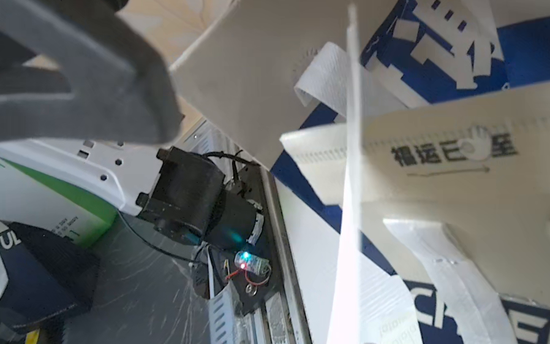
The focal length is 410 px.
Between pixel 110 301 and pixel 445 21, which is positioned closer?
pixel 445 21

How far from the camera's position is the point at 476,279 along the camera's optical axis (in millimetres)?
144

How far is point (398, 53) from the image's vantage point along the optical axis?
0.25m

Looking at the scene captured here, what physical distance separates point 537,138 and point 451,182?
31 millimetres

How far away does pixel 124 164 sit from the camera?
455 mm

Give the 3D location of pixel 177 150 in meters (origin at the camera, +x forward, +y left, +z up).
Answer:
(0.483, 0.102, 0.024)

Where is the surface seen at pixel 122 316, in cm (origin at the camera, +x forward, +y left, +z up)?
(71.3, 22.8, -20.6)

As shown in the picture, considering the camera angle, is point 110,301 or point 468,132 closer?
point 468,132

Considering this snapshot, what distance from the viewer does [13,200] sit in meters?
0.80

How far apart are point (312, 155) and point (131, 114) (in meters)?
0.08

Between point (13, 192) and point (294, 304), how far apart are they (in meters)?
0.58

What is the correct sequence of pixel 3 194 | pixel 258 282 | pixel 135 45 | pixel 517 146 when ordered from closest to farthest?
pixel 135 45 < pixel 517 146 < pixel 258 282 < pixel 3 194

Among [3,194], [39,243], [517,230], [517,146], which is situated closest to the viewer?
[517,146]

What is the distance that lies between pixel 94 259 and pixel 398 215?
80.7 centimetres

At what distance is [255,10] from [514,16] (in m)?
0.13

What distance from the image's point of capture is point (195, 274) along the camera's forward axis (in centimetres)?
58.7

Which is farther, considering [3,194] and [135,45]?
[3,194]

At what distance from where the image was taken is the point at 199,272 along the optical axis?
1.922ft

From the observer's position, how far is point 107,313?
29.60 inches

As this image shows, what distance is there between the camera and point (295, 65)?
0.21m

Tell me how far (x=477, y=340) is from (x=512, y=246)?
6.5 centimetres

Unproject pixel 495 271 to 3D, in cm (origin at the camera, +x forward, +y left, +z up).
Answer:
(13.5, -7.7, -3.3)

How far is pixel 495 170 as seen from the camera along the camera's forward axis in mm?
102
